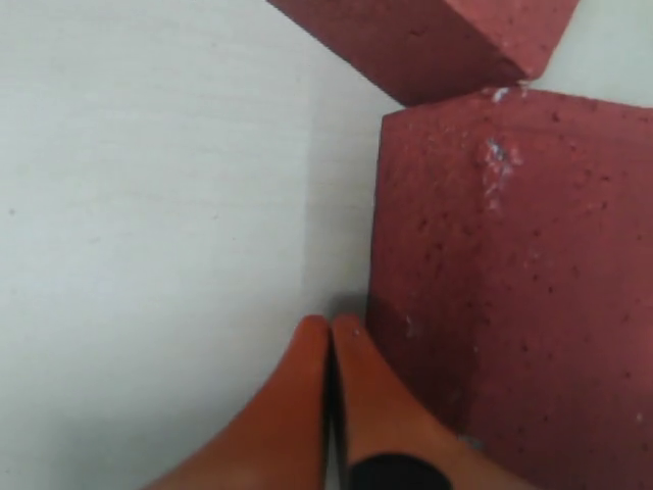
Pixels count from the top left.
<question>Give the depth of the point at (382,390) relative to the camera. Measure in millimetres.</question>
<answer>83 millimetres</answer>
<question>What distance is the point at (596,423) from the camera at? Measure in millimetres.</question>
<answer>106 millimetres</answer>
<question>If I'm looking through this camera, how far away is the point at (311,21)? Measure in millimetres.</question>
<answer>130 millimetres</answer>
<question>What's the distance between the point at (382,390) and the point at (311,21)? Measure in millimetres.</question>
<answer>93 millimetres</answer>
